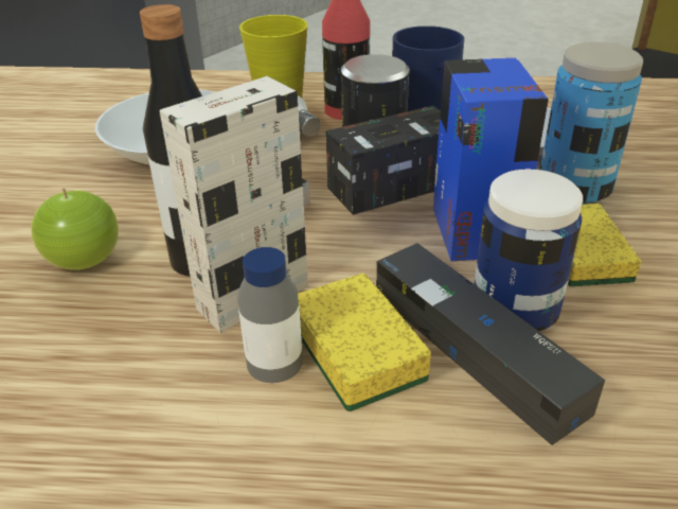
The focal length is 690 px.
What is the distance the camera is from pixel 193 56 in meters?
2.110

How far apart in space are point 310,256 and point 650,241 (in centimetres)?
33.0

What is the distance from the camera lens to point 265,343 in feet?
1.636

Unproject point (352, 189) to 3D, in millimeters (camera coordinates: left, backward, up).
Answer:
(-13, -689, 65)

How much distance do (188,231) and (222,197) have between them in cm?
4.9

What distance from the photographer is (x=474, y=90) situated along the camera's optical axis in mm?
563

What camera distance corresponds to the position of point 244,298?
1.596 ft

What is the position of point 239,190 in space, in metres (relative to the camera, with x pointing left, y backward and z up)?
(0.074, -0.512, 0.048)

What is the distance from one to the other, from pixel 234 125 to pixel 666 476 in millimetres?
376

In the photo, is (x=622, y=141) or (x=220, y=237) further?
(x=622, y=141)

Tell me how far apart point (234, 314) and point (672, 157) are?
21.67 inches

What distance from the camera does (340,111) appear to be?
881 millimetres

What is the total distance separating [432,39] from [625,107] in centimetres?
29.0

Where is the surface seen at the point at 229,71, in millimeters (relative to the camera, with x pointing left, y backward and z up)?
(164, -1025, 272)

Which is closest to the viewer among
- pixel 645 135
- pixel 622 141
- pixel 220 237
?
pixel 220 237

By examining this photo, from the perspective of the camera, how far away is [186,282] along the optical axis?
0.624 metres

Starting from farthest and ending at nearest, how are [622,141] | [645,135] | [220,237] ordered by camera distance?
[645,135] > [622,141] > [220,237]

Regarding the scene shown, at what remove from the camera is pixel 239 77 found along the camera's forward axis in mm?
1005

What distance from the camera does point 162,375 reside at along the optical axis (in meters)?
0.532

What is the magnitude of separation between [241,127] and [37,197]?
36.6cm

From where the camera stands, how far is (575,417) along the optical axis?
471 millimetres

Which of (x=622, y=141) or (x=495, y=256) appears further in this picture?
(x=622, y=141)
